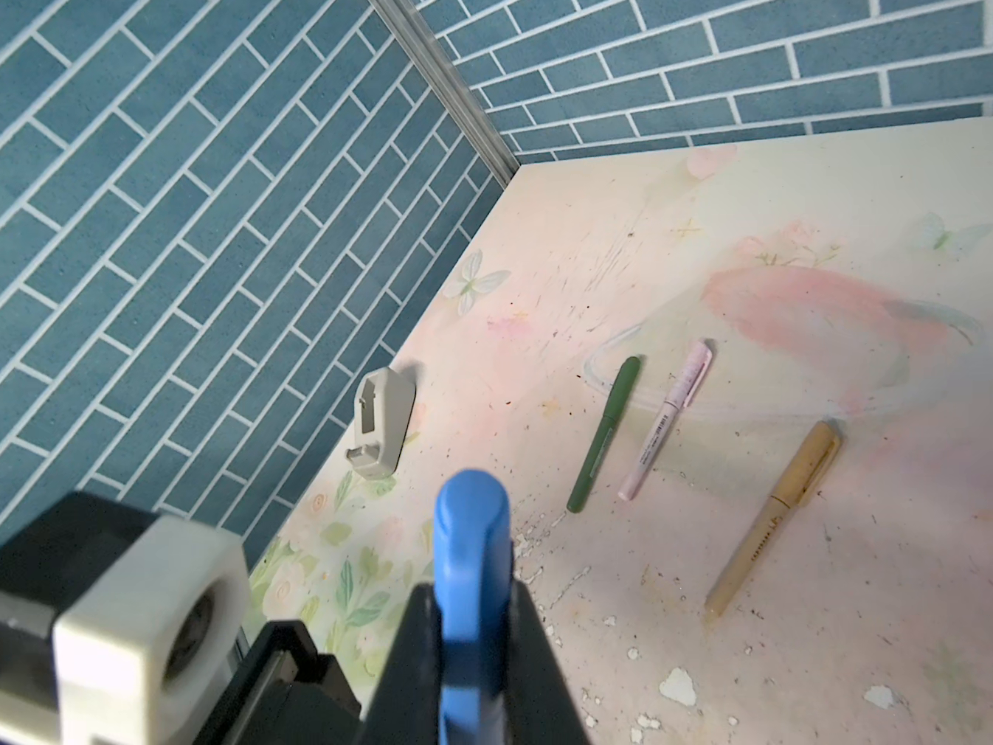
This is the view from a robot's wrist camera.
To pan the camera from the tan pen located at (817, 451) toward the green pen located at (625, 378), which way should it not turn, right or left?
Right
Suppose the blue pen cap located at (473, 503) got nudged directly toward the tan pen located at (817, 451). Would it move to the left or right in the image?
Right
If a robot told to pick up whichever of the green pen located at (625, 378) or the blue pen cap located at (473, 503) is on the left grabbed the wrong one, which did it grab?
The green pen
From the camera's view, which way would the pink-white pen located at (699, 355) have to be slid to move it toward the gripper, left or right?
Left
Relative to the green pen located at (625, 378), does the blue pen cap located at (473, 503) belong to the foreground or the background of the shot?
The foreground
